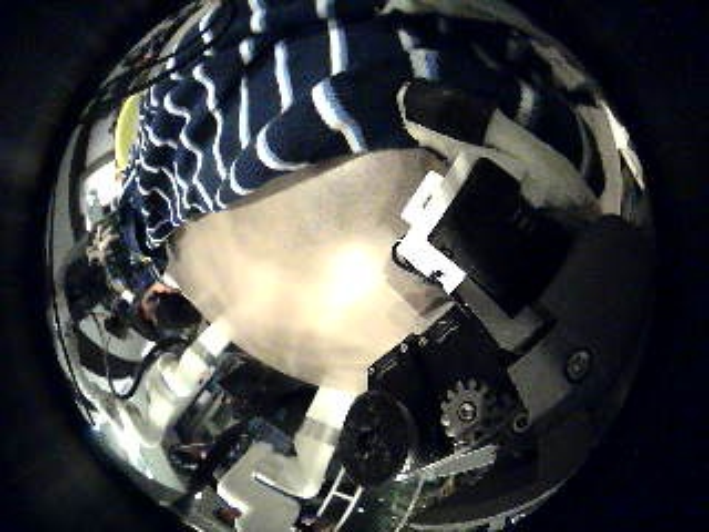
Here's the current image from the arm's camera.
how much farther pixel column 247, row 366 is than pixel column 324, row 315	0.380m
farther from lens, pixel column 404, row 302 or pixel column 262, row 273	Pixel column 262, row 273
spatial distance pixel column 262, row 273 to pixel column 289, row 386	0.521m
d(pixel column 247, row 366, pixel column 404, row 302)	0.712m
